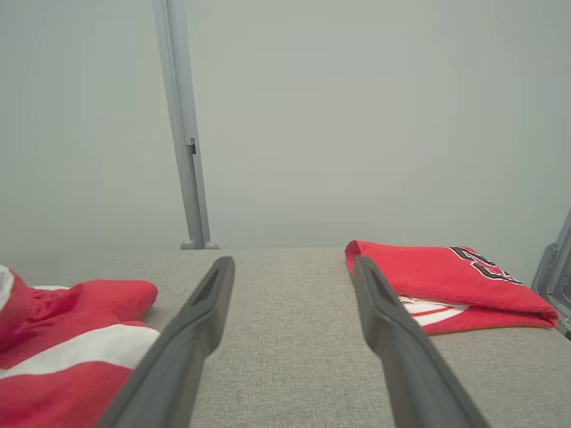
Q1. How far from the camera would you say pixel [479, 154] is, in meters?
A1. 0.715 m

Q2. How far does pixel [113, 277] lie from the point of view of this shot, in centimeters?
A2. 36.7 cm

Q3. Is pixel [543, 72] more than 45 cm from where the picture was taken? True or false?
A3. True

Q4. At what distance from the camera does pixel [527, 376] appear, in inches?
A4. 9.1 in

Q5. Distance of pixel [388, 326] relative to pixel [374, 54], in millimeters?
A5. 695 mm

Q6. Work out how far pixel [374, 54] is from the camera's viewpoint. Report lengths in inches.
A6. 25.3 in

